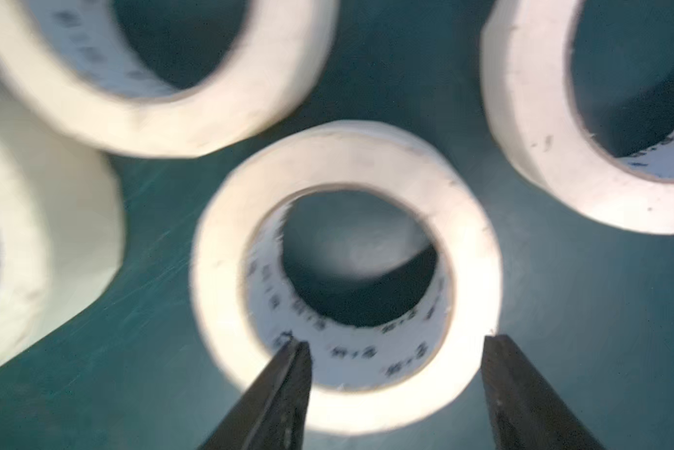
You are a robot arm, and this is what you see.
[request] If I put my fingers on the right side of the art tape at <39, 186>, from the camera's view, are they between the art tape at <39, 186> and the roll at <390, 371>?
[reply] Yes.
[request] Turn this picture upside down. Is the roll at <390, 371> then on the right or left of the art tape at <39, 186>?
[reply] Left.
